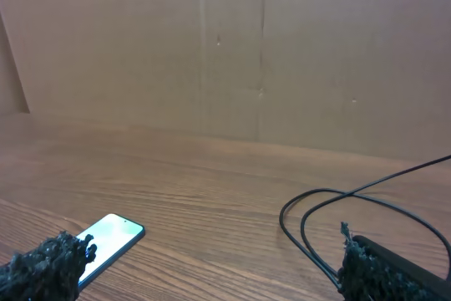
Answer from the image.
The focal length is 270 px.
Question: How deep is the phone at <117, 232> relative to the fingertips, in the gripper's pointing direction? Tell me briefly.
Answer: About 0.214 meters, forward only.

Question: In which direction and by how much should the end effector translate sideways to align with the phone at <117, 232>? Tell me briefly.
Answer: 0.136 meters left.

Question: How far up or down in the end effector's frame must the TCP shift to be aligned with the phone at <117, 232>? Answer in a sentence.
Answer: The gripper should go 0.184 meters down.

